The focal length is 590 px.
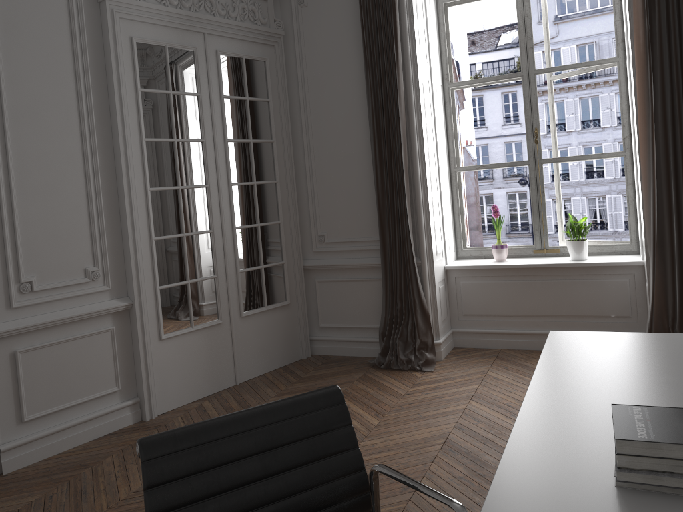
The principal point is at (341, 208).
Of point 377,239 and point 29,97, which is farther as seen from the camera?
point 377,239

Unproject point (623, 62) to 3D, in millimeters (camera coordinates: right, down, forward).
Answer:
(2180, -1129, 4561)

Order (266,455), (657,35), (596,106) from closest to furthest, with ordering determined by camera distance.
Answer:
(266,455) < (657,35) < (596,106)

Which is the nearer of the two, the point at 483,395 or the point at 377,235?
the point at 483,395

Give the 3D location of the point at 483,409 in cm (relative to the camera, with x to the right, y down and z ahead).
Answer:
(86, 121, 356)

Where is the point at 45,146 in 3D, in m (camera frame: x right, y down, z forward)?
(-1.76, -0.37, 3.50)

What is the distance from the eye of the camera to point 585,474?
48.9 inches

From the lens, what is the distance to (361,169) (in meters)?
4.82

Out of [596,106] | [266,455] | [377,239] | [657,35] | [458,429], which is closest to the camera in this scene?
[266,455]

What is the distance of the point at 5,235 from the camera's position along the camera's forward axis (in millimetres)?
3295

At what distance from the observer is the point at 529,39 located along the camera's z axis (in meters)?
4.83

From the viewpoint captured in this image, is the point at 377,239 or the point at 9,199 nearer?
the point at 9,199

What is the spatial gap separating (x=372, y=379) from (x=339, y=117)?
6.89 ft

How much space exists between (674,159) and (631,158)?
0.80 metres

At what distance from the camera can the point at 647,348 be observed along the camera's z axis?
2.05 meters

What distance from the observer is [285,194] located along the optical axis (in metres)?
4.91

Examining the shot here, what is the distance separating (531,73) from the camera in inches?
191

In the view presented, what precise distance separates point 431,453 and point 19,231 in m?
2.58

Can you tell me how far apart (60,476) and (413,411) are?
2002 millimetres

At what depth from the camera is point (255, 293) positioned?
4.61 metres

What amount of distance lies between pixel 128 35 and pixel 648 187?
3.55 m

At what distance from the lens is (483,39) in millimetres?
7746

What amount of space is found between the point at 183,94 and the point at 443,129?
2199mm
